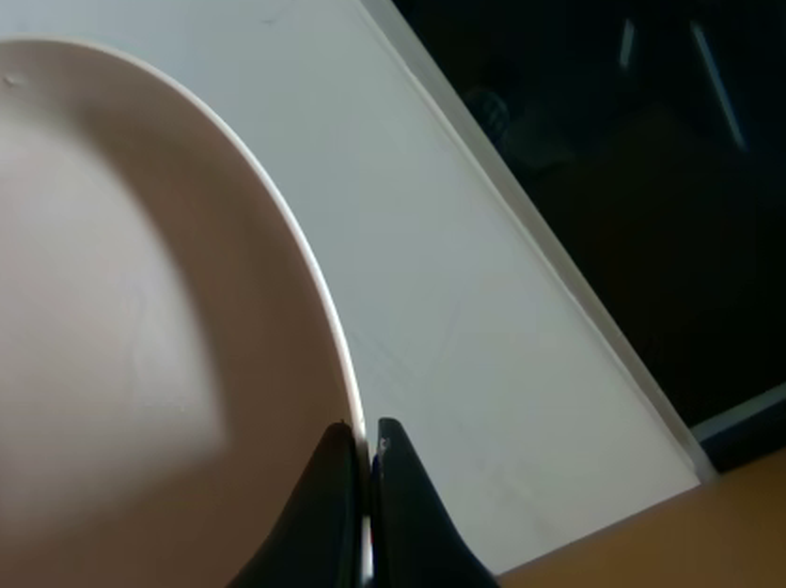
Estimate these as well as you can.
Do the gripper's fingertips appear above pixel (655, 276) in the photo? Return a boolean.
False

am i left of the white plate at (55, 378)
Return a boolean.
False

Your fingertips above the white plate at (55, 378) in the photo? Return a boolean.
False

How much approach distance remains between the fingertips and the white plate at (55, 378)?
About 38 millimetres

